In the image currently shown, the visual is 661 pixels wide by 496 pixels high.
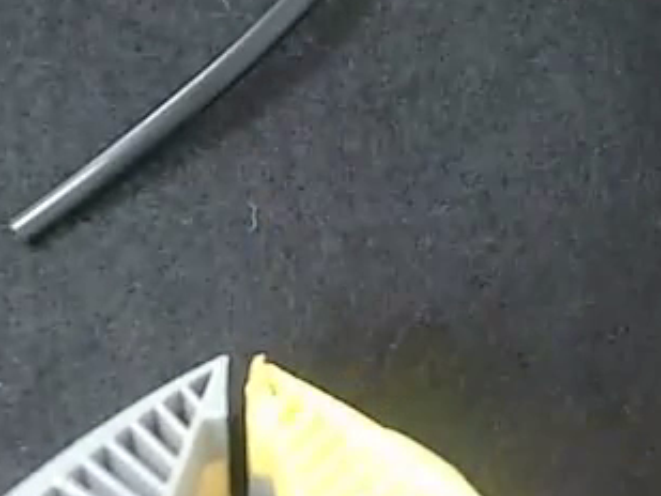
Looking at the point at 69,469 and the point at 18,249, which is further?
the point at 18,249

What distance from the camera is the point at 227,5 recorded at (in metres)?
0.158

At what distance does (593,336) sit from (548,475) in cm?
2.1

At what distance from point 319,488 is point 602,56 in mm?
86

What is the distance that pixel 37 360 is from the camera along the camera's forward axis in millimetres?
149

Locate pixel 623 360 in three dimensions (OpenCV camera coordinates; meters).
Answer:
(0.043, 0.016, 0.146)

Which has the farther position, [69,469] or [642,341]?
[642,341]

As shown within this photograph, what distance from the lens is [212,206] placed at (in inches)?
6.00

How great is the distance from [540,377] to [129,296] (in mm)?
63

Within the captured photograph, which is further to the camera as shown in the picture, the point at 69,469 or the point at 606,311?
the point at 606,311

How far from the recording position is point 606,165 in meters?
0.152

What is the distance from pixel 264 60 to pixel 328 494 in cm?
7.7

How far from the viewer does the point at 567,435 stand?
0.474ft

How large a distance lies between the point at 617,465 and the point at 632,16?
0.069 metres

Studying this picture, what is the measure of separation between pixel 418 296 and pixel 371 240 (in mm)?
11

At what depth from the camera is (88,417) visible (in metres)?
0.147

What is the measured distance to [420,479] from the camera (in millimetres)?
105

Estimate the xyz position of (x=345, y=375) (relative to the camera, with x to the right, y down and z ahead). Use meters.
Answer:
(0.002, 0.019, 0.147)

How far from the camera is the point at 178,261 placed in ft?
0.496

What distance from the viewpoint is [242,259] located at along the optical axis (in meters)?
0.151

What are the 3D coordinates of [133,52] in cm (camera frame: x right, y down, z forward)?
(-3.2, -3.2, 15.8)
